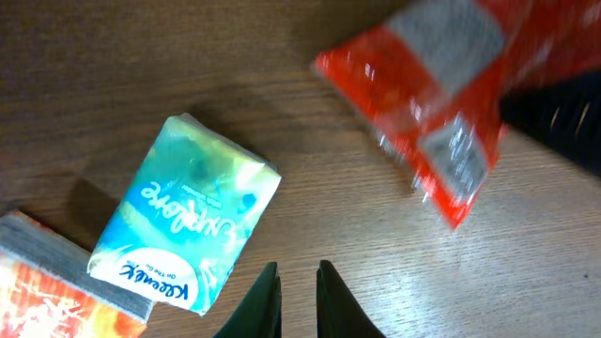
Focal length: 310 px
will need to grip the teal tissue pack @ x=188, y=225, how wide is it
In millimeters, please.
52

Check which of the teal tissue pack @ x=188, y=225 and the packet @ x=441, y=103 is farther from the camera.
packet

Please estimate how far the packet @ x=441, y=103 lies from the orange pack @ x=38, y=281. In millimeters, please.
196

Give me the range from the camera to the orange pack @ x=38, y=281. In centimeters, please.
11.7

